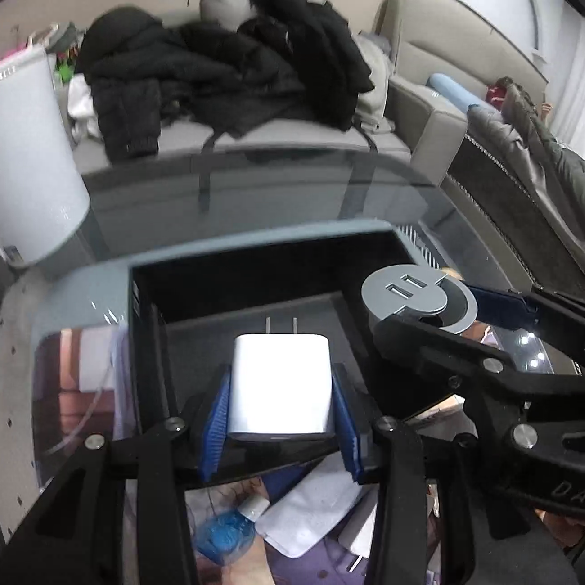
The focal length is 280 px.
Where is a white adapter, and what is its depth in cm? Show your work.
Position in the image: (279, 397)
Edges: (230, 387), (331, 386)
Apparent span = √((331 − 230)² + (387 − 386)²) = 101 px
Real span ≈ 3.8 cm
Distance from the camera = focal length × real span / apparent span = 280 × 3.8 / 101 = 10.5 cm
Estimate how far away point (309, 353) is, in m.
0.106
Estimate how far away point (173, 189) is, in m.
0.300
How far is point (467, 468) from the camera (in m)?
0.050
